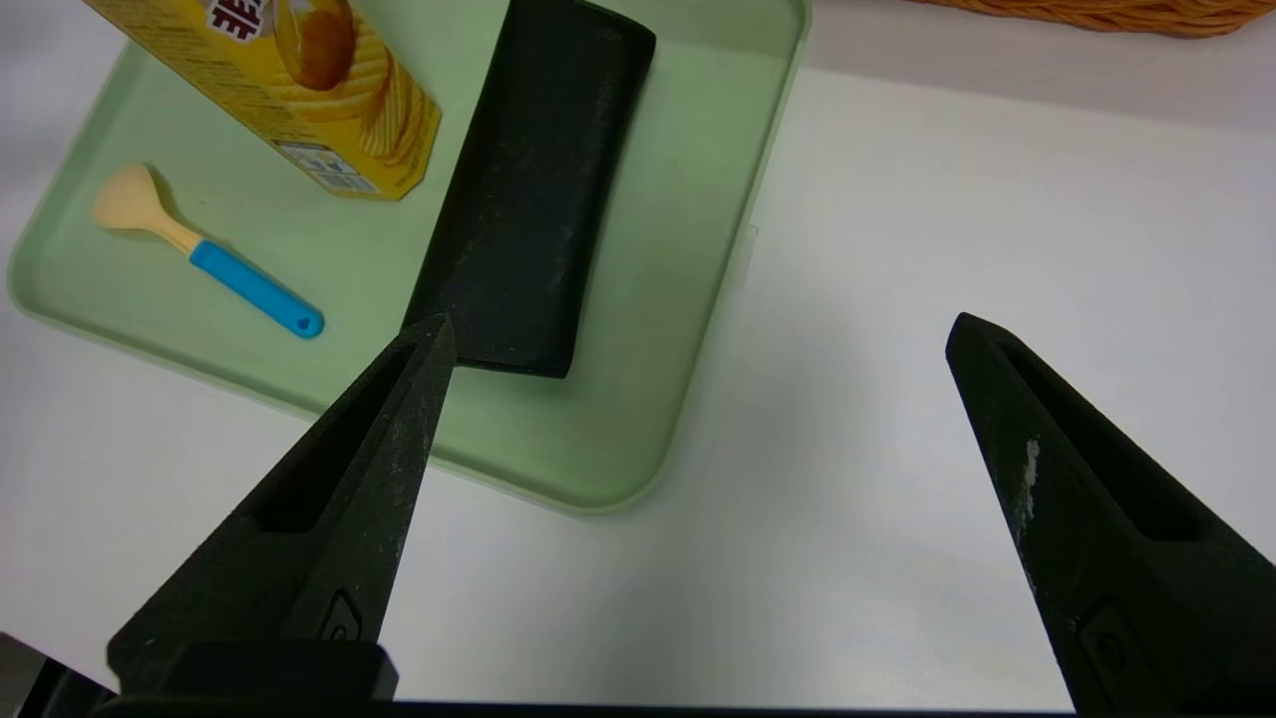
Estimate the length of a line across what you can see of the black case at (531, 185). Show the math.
True span ≈ 6.5 cm
Opposite edges: (458, 166), (604, 205)
Span in the image = √((604 − 458)² + (205 − 166)²) = 151 px
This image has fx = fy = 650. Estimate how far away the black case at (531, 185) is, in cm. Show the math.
Depth = focal length × true span ÷ span in the image = 650 × 6.5 ÷ 151 = 28.0 cm
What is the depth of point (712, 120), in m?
0.300
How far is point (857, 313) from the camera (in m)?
0.266
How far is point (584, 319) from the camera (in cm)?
28.6
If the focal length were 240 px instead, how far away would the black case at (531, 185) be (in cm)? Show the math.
Depth = focal length × true span ÷ span in the image = 240 × 6.5 ÷ 151 = 10.3 cm
